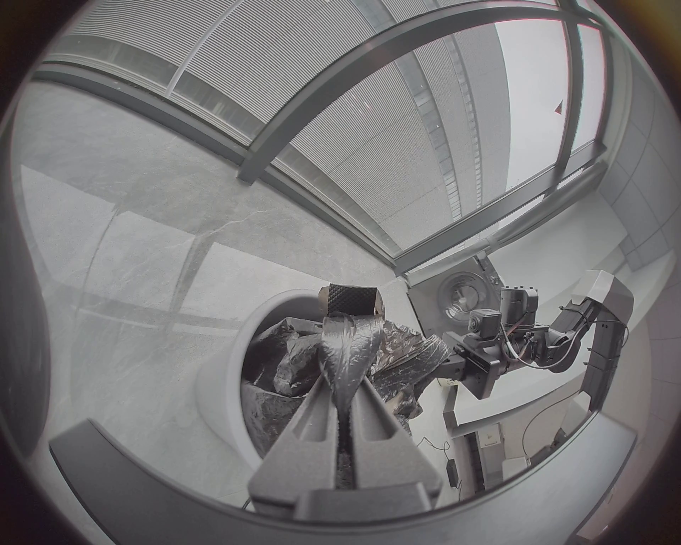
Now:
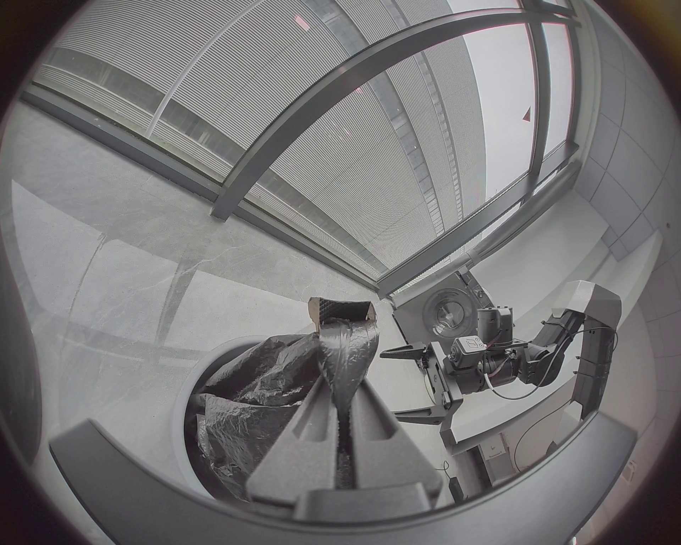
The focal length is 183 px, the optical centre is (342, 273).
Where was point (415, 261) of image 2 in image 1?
[432, 242]
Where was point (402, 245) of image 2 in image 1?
[421, 224]
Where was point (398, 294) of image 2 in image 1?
[413, 273]
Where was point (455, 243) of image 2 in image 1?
[474, 227]
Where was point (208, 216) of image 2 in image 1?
[234, 179]
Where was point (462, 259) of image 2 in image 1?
[480, 244]
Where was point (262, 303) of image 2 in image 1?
[287, 268]
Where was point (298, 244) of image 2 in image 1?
[319, 215]
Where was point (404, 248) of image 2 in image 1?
[422, 228]
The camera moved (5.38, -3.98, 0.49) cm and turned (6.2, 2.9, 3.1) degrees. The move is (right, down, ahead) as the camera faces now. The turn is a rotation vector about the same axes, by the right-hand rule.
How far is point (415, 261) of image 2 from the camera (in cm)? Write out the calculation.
Same point in image 1: (432, 242)
Lens distortion: small
With the camera's turn undone = (432, 242) rotated by (-6.2, -2.9, -3.1) degrees = (418, 258)
Shift in x = 418 - 415 = 3 px, too small to triangulate
Estimated depth ≈ 153.7 cm
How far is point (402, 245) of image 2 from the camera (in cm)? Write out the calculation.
Same point in image 1: (421, 224)
Lens distortion: small
With the camera's turn undone = (421, 224) rotated by (-6.2, -2.9, -3.1) degrees = (406, 242)
Shift in x = 406 - 402 = 4 px, too small to triangulate
Estimated depth ≈ 135.9 cm
